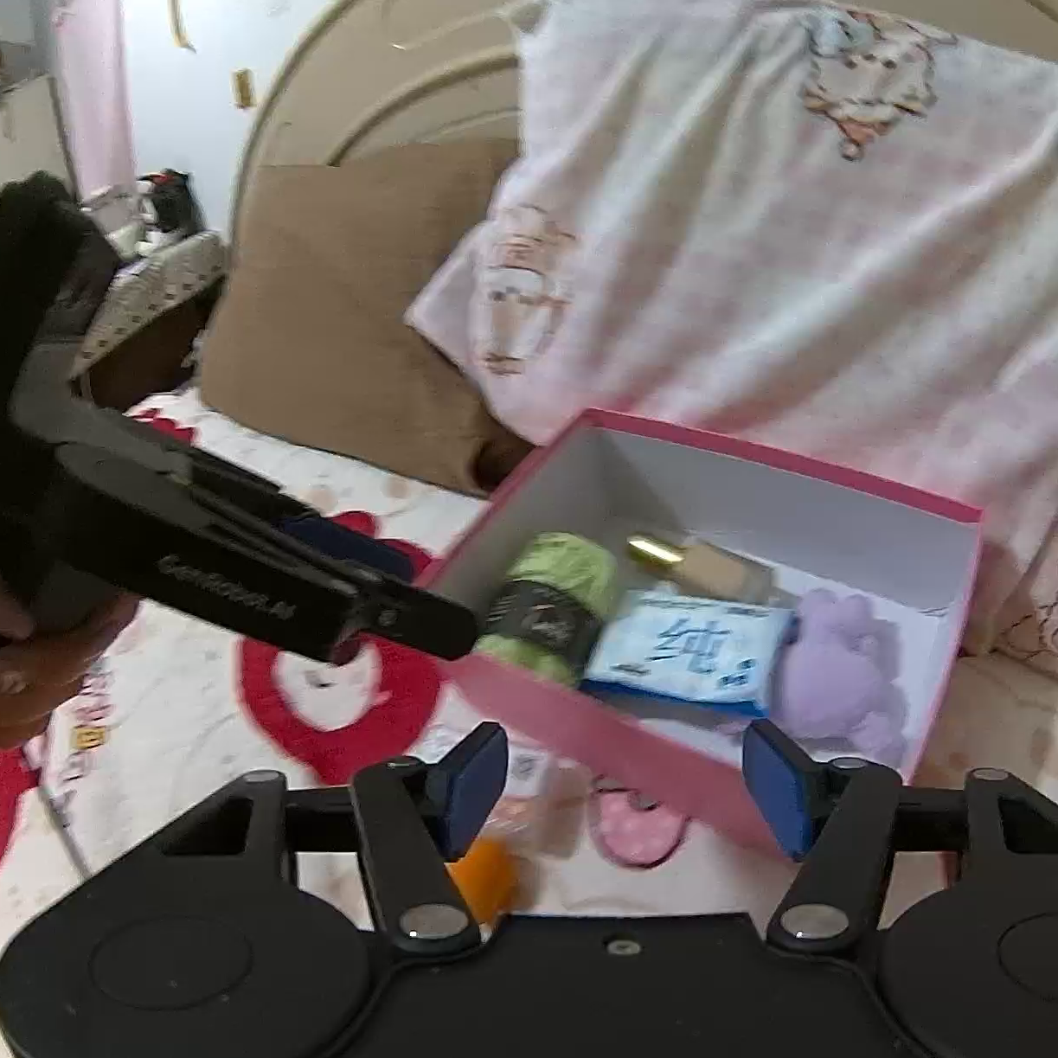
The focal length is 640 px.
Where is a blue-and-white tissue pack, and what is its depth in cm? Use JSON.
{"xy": [682, 649], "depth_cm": 37.0}
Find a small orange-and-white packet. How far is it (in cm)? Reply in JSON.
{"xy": [492, 856], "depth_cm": 31.1}
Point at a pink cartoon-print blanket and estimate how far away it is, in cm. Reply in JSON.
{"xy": [848, 251], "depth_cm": 29.7}
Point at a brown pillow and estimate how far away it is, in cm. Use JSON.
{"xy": [345, 311], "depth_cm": 52.3}
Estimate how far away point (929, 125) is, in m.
0.235
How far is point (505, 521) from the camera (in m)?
0.384
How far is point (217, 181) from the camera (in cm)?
87.8
